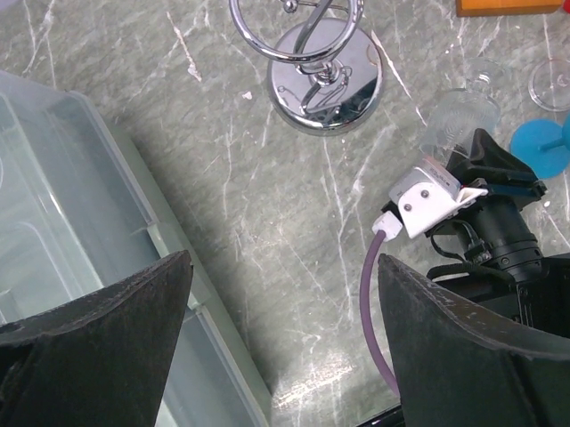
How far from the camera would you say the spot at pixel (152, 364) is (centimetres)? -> about 11.3 cm
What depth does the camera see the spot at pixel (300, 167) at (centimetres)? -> about 49.0 cm
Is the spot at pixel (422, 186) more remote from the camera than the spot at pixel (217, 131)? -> no
